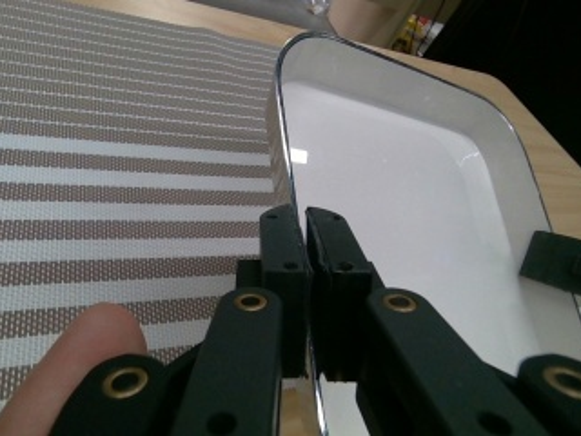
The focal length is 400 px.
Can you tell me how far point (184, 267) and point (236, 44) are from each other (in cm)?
23.4

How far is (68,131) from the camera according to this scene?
21.6 centimetres

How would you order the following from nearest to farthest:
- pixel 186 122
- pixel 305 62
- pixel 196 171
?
1. pixel 305 62
2. pixel 196 171
3. pixel 186 122

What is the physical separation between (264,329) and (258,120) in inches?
9.68

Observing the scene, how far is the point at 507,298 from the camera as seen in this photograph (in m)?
0.188

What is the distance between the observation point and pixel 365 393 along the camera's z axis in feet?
0.243

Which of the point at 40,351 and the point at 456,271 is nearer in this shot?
the point at 40,351

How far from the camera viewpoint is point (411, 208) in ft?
0.620

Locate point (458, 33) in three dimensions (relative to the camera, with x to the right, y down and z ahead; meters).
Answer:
(0.562, -0.620, 1.356)

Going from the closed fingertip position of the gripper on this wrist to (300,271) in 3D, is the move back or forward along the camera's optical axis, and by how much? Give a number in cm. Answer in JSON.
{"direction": "back", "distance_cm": 3.7}

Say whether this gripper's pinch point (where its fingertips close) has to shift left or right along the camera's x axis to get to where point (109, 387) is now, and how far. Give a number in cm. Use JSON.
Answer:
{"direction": "left", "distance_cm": 2.8}

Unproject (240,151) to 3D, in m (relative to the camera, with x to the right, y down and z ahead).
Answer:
(-0.034, -0.045, 0.264)

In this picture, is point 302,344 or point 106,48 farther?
point 106,48

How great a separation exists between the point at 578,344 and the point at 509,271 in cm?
3.9

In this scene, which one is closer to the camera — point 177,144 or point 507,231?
point 507,231

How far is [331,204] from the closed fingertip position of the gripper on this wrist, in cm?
5.9

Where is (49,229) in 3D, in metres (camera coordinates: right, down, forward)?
(-0.113, 0.006, 0.177)

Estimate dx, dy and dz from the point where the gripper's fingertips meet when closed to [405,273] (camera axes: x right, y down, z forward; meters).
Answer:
(0.047, 0.016, 0.058)

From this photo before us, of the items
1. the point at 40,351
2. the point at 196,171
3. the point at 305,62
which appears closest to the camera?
the point at 40,351

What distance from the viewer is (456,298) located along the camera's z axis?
0.178 meters

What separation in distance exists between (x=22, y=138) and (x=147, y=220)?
81 millimetres

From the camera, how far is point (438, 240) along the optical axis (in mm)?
188

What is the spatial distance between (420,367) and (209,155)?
0.214 m

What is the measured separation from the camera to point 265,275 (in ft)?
0.254

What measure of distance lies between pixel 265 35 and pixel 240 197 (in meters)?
0.213

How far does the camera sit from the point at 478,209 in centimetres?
20.6

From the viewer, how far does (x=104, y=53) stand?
267mm
